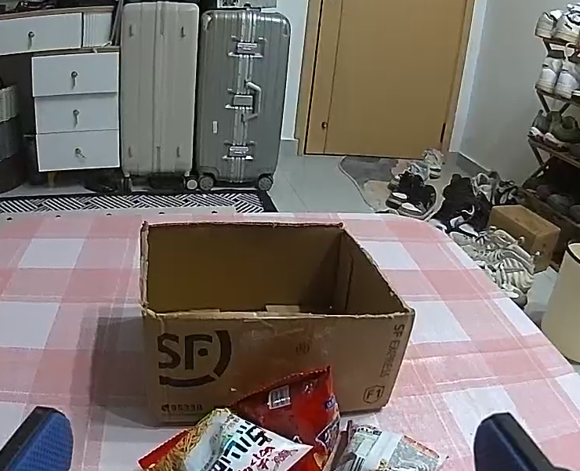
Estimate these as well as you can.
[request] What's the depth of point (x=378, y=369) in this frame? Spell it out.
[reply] Forty centimetres.
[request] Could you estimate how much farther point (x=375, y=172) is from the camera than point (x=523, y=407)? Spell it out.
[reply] Two hundred eighteen centimetres.
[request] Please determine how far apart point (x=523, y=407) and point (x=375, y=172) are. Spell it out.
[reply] Two hundred twenty-five centimetres.
